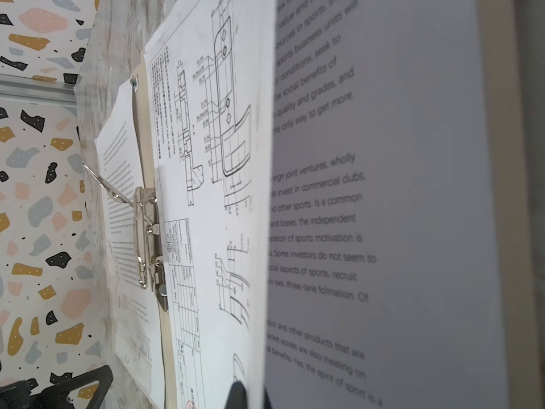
I'm checking: pixel (418, 75) further than 20 centimetres from the camera? Return a boolean.
false
Camera-to-pixel (74, 239) range? Reply in plain English.
It's about 60.5 centimetres away.
Which of pixel (436, 123) and pixel (128, 90) is at the front, depth-wise? Reply in plain English.
Should be pixel (436, 123).
